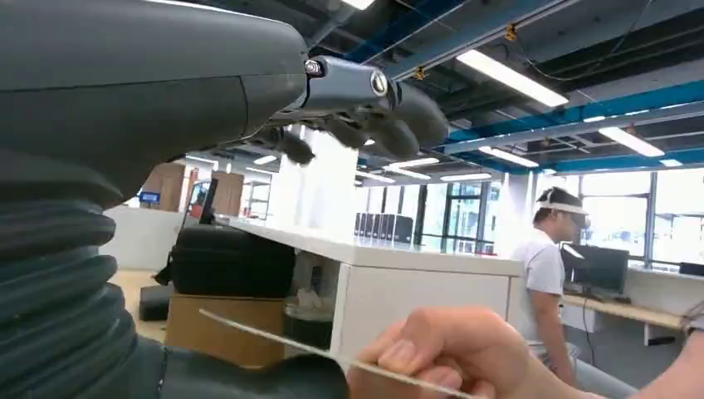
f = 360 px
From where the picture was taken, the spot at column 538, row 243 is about 1.33 meters away.
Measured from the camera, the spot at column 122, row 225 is 1.43 meters away.
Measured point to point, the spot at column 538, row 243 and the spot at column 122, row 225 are 1.64 meters apart.
